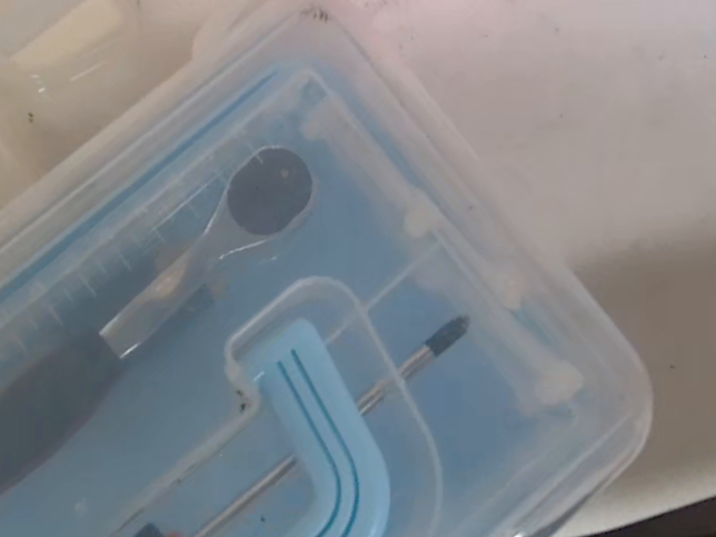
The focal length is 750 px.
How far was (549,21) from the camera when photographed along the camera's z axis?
0.350 meters

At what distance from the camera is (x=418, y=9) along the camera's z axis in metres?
0.340

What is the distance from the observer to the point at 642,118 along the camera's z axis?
1.145 ft

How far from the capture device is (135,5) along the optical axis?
1.035ft

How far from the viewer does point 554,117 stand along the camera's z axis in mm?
341

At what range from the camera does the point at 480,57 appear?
0.341m

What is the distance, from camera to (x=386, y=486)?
186mm
